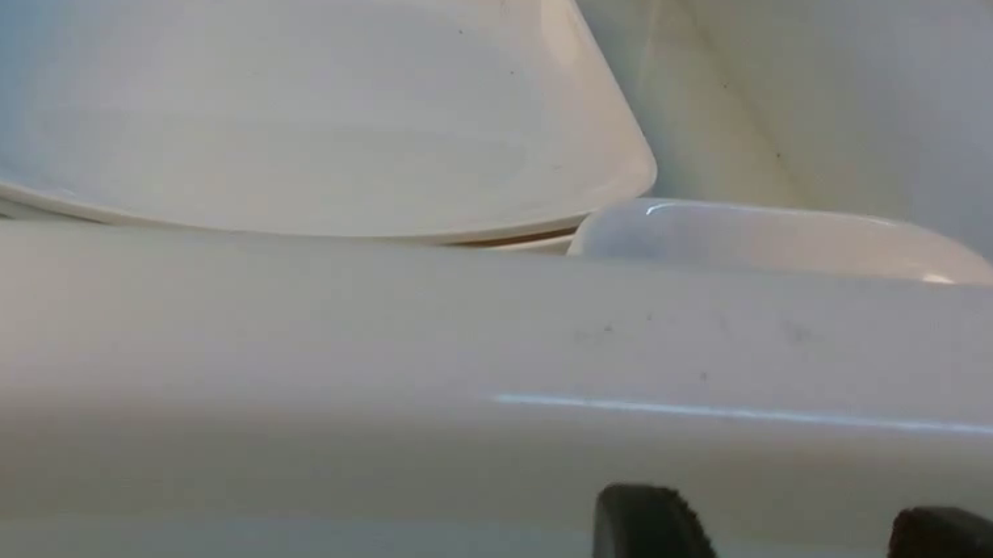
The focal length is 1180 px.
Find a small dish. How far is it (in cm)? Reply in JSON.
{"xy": [670, 231], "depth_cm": 30.8}
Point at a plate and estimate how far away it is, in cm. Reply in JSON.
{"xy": [214, 78], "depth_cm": 42.2}
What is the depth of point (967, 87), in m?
0.344
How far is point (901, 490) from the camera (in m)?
0.109
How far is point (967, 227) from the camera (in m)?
0.339
